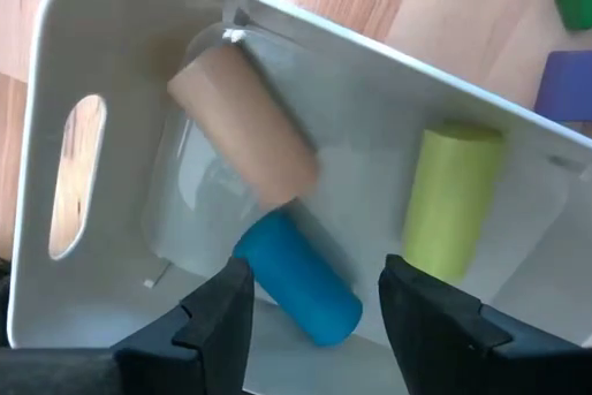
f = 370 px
Where's the white bin at (116, 150) relative to the claw, left or right? Left.
From the tips of the fingers, how far forward along the approach axis is the white bin at (116, 150)? 32 mm.
